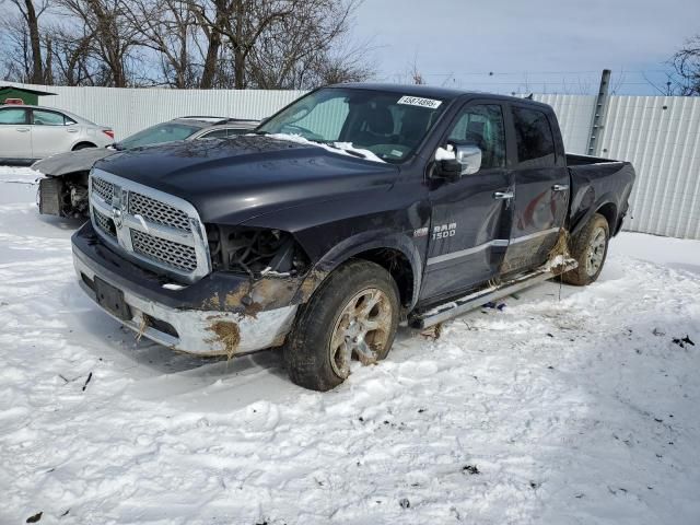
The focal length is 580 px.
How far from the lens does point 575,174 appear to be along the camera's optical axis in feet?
18.9

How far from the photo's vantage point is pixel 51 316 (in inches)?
173

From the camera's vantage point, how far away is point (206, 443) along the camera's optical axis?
2969 mm

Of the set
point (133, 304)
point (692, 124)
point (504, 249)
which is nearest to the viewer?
point (133, 304)

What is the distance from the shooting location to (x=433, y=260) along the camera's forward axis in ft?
13.3

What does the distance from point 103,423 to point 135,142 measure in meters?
5.90

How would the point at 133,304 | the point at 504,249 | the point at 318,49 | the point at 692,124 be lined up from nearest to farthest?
1. the point at 133,304
2. the point at 504,249
3. the point at 692,124
4. the point at 318,49

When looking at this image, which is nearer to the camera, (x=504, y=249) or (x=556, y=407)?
(x=556, y=407)

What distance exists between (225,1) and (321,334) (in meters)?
22.3

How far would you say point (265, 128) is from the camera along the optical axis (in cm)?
482

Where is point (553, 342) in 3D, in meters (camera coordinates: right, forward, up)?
(1.68, 4.79, -0.66)

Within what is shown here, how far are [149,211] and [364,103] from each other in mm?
1977

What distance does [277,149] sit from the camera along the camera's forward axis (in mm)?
3789

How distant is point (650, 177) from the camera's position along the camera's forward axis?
10.6 m

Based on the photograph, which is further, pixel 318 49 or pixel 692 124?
pixel 318 49

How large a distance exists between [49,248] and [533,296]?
5255 mm

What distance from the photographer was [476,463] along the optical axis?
3.00 m

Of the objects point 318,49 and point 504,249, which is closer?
point 504,249

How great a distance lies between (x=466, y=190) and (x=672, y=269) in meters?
5.09

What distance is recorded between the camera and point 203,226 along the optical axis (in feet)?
9.70

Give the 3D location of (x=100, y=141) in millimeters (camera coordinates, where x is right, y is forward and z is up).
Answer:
(-5951, 13820, 2878)

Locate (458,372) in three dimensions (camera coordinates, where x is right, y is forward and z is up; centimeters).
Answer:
(76, 404, -77)

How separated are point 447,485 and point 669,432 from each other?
63.3 inches
